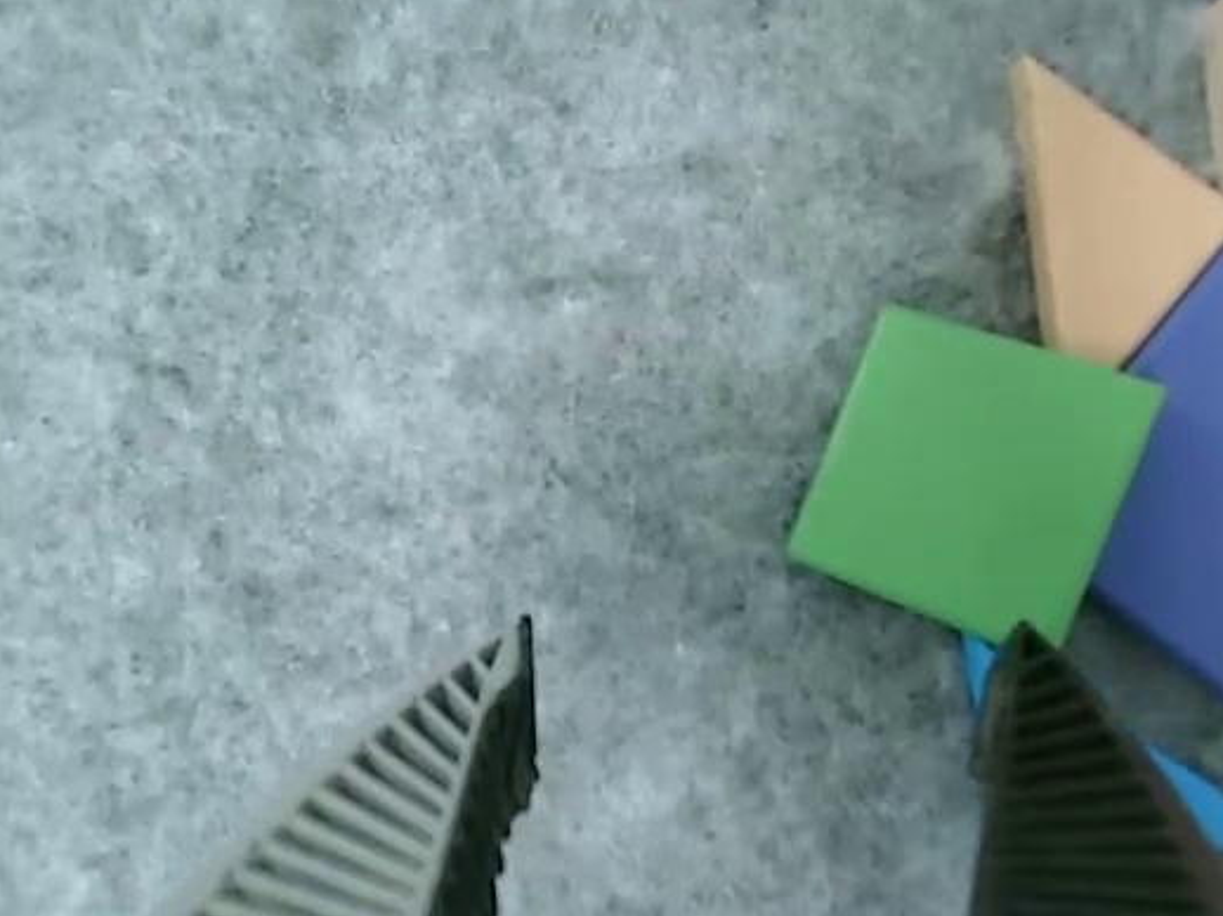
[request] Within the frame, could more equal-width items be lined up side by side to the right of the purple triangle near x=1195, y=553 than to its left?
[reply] No
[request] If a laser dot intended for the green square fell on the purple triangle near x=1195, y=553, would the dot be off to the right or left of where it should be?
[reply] Right
